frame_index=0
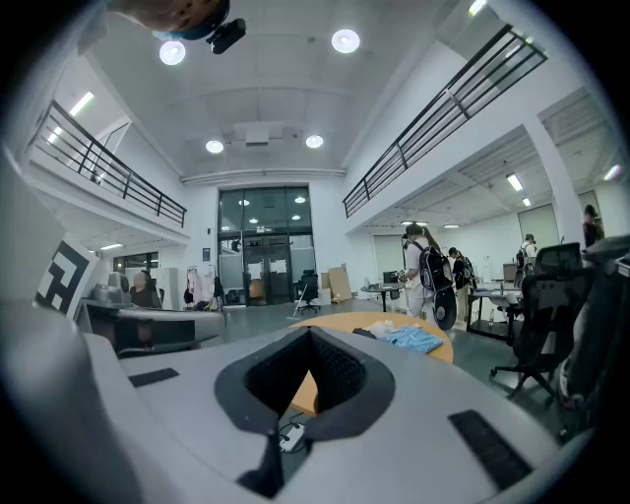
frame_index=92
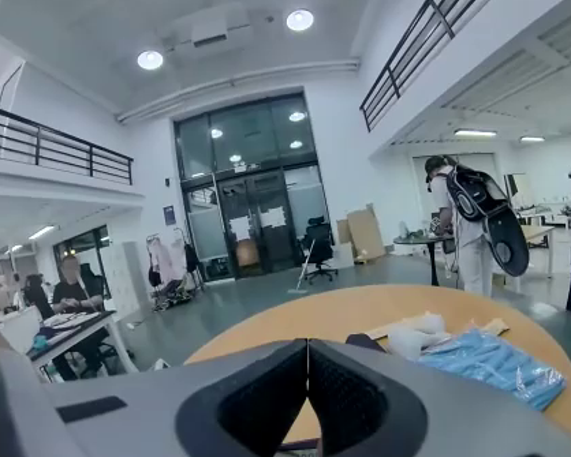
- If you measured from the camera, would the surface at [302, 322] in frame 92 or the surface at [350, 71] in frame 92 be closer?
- the surface at [302, 322] in frame 92
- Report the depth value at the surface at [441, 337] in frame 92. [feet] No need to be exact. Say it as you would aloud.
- one foot
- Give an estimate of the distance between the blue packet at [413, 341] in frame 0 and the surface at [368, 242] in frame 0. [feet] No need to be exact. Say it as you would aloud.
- seventeen feet
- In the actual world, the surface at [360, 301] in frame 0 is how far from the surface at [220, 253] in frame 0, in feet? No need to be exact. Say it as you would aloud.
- sixteen feet
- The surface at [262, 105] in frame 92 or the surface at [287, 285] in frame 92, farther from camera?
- the surface at [262, 105] in frame 92
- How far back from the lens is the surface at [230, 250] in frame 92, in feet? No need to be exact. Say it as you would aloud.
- sixteen feet
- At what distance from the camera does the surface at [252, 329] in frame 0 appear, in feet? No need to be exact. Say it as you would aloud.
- nine feet
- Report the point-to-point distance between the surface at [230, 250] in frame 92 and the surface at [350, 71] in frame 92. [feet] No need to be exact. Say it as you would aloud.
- eighteen feet
